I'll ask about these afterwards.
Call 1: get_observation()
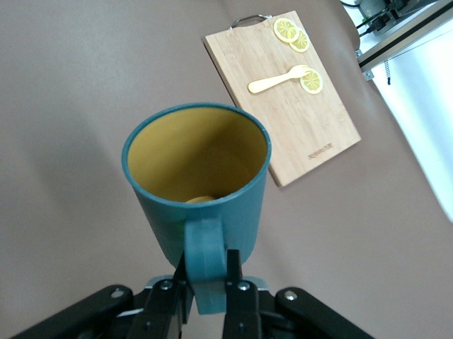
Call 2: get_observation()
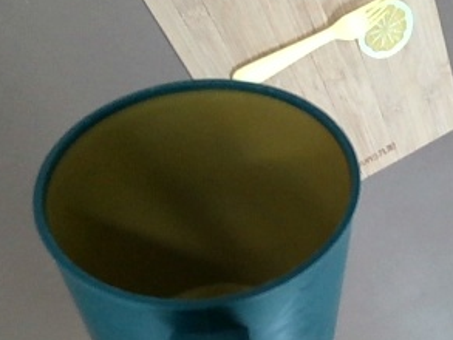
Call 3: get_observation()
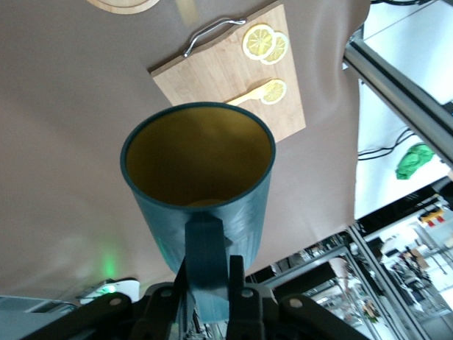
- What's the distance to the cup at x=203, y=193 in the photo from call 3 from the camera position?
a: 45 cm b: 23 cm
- b
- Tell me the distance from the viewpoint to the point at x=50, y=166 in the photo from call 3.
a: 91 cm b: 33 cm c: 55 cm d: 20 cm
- c
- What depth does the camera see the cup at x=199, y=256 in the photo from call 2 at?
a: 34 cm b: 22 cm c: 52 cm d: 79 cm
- b
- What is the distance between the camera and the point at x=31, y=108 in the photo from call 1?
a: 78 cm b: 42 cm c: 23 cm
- b
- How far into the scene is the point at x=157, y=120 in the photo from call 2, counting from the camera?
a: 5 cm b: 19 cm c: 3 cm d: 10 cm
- b
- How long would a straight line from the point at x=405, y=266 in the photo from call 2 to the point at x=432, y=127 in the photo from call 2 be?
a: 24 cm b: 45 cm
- a
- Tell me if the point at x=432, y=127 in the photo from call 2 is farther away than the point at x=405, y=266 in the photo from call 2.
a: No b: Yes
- a
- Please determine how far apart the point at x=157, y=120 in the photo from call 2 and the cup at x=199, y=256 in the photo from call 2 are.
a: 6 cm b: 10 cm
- a
